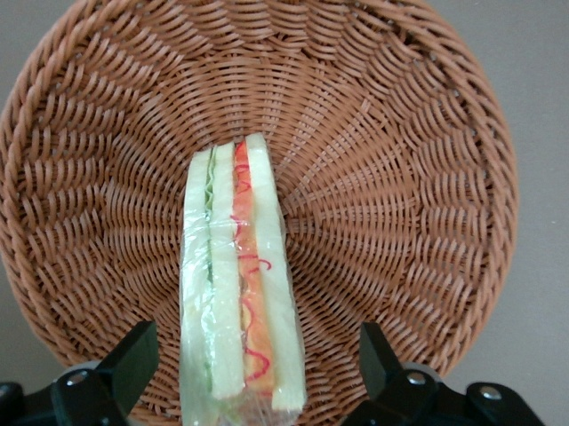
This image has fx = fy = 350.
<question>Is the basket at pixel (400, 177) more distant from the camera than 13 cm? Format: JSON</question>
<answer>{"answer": true}</answer>
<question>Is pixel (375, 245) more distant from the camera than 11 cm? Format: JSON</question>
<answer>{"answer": true}</answer>
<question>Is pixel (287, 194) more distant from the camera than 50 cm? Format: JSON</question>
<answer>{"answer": false}</answer>
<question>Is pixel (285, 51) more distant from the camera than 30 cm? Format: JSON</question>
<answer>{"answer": false}</answer>
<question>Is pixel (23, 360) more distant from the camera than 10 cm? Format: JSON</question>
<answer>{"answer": true}</answer>
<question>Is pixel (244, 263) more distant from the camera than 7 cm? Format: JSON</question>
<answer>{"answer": true}</answer>
